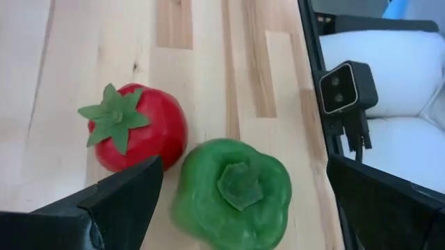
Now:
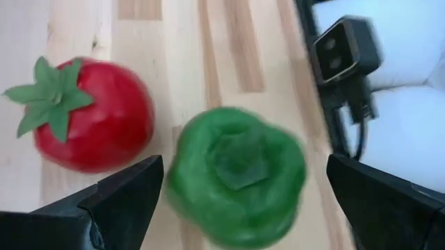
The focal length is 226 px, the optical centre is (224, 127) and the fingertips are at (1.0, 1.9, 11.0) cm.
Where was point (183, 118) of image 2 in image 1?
[205, 137]
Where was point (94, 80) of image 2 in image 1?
[148, 105]
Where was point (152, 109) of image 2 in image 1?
[187, 129]
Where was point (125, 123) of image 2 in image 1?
[167, 141]
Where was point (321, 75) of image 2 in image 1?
[324, 107]
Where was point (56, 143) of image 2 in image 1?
[115, 154]
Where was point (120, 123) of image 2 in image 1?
[164, 140]
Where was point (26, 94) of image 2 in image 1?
[95, 113]
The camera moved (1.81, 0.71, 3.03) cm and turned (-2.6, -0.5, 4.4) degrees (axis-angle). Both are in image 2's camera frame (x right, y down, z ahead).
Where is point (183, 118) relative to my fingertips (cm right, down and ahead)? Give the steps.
Same point in image 1: (205, 137)
Lens distortion: small
Corrected for the turn = (205, 137) rotated by (2.6, 0.5, -4.4) degrees = (207, 128)
Shift in x = 207 - 183 = 24 px
Pixels from centre = 207 - 224 = -17 px
Depth = (focal length * move right - pixels from centre * move ahead) / shift = (226 * 1.81 - (-17) * 3.03) / 24 = (409.06 - (-51.51)) / 24 = 460.57 / 24 = 19.2 cm
Right of the camera = (x - centre x) * depth / focal length = (183 - 224) * 19.2 / 226 = -3.5 cm
Down from the camera = (y - centre y) * depth / focal length = (118 - 127) * 19.2 / 226 = -0.8 cm
Offset = (right, down, depth) - fingertips = (-3.5, -0.8, 19.2) - (1.0, 1.9, 11.0) = (-4.5, -2.7, 8.2) cm
Between the fingers? no
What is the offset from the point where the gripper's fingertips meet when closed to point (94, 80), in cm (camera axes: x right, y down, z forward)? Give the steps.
Same point in image 1: (148, 105)
Lens distortion: small
Corrected for the turn = (148, 105) rotated by (2.6, 0.5, -4.4) degrees = (148, 101)
Shift in x = 148 - 94 = 54 px
Pixels from centre = 148 - 224 = -76 px
Depth = (focal length * move right - pixels from centre * move ahead) / shift = (226 * 1.81 - (-76) * 3.03) / 54 = (409.06 - (-230.28)) / 54 = 639.34 / 54 = 11.8 cm
Right of the camera = (x - centre x) * depth / focal length = (94 - 224) * 11.8 / 226 = -6.8 cm
Down from the camera = (y - centre y) * depth / focal length = (80 - 127) * 11.8 / 226 = -2.5 cm
Offset = (right, down, depth) - fingertips = (-6.8, -2.5, 11.8) - (1.0, 1.9, 11.0) = (-7.8, -4.4, 0.8) cm
Between the fingers? no
